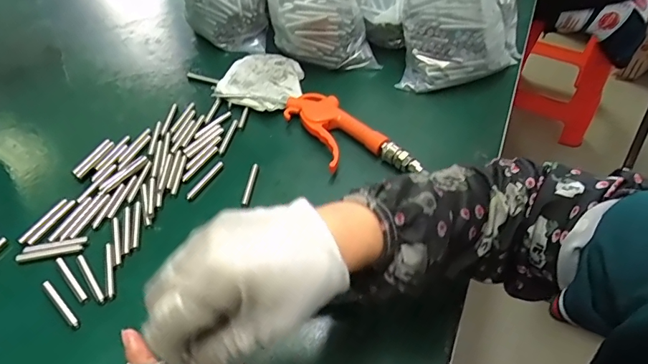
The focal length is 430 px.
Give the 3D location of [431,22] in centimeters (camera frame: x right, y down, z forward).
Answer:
(13.7, -20.4, 54.8)

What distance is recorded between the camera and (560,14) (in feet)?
4.828

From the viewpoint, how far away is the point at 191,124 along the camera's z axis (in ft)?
1.761

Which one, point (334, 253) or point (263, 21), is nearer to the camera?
point (334, 253)

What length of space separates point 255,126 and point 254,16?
0.643 feet

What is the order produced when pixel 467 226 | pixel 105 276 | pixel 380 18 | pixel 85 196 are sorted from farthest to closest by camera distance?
1. pixel 380 18
2. pixel 85 196
3. pixel 105 276
4. pixel 467 226

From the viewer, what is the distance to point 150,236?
428 millimetres

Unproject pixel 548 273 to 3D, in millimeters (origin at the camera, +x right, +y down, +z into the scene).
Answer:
(156, 63, 296)

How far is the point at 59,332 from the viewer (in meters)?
0.367

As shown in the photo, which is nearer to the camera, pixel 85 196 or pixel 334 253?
pixel 334 253

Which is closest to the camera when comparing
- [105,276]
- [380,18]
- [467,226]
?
[467,226]

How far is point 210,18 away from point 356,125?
0.291 metres

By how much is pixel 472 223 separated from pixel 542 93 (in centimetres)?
162.6

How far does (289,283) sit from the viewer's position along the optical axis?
0.222 meters

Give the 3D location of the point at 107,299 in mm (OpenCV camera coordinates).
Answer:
(-193, 106, 383)

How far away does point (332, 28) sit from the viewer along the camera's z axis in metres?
0.563

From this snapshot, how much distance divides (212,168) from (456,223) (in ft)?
0.989

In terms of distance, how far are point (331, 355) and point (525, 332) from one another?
321 mm

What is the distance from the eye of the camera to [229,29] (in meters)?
0.642

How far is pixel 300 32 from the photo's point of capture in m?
0.572

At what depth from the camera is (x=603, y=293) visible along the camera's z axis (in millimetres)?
247

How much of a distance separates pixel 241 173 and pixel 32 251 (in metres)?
0.214

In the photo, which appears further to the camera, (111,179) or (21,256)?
(111,179)
